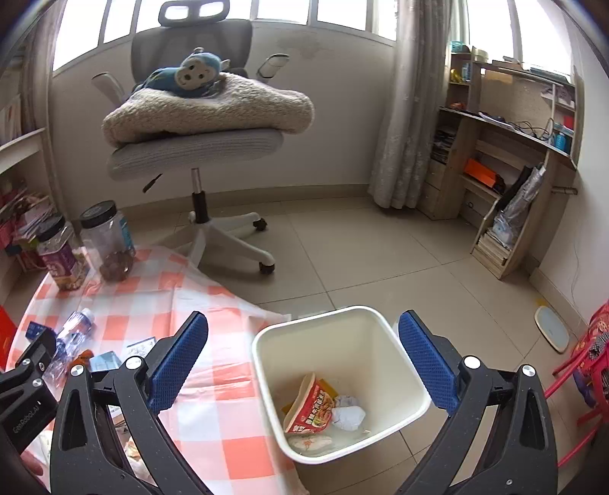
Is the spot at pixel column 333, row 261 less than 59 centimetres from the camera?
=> no
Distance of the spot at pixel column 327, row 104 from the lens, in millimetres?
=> That's 1144 millimetres.
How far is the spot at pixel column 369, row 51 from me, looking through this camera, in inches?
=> The spot at pixel column 369, row 51 sits about 39.0 inches away.
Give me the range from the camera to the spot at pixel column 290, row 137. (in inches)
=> Close to 47.6 inches.
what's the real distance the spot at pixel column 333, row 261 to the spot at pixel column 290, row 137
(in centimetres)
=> ~74.5 centimetres
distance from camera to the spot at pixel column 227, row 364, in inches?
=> Approximately 11.7 inches.
